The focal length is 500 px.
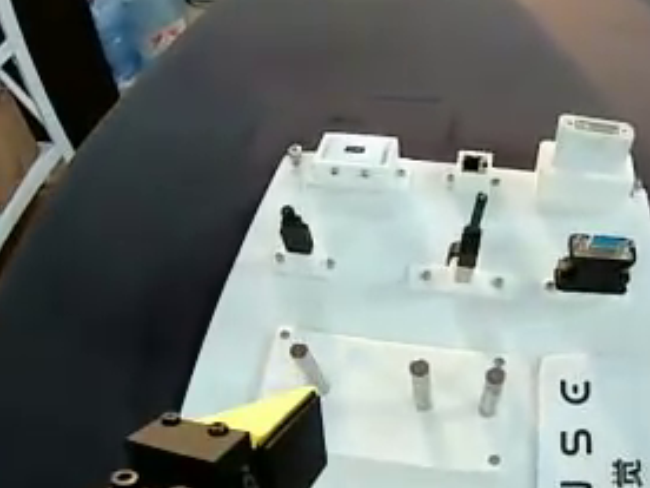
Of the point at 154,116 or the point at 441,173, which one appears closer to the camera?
the point at 441,173

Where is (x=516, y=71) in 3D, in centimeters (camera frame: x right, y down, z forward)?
(16.6, -15.6, 40.2)

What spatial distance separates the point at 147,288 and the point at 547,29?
0.452m

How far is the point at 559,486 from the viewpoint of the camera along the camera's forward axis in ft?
0.609

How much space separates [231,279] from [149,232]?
0.292 feet

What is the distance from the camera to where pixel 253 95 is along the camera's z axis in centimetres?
43.5

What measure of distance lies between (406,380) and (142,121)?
350mm

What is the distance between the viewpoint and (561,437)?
0.656 feet

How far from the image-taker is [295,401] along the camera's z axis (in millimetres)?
108

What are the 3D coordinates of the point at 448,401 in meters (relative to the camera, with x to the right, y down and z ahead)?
(0.055, 0.075, 0.223)

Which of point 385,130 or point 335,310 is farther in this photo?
point 385,130

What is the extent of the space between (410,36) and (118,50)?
1.706 m

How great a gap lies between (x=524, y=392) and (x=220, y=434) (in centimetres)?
18.0

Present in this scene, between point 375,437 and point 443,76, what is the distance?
0.315 metres

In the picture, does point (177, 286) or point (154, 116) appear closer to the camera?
point (177, 286)

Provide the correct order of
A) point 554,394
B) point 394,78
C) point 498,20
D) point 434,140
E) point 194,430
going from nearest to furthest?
point 194,430 < point 554,394 < point 434,140 < point 394,78 < point 498,20

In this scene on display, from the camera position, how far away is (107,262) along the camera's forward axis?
0.335 metres

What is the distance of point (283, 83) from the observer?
0.439 m

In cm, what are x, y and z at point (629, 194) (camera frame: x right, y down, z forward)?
(18.5, -3.0, 26.1)

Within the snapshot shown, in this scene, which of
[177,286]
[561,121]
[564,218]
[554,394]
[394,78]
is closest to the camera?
[554,394]

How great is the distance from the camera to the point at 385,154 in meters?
0.317

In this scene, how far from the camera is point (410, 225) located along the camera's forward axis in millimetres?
301

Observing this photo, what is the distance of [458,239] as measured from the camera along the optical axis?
28.8 cm
